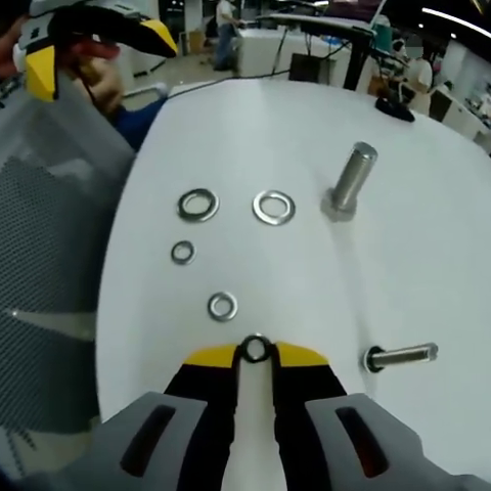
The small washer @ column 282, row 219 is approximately 35 mm in width.
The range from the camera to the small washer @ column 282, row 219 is 170 mm.
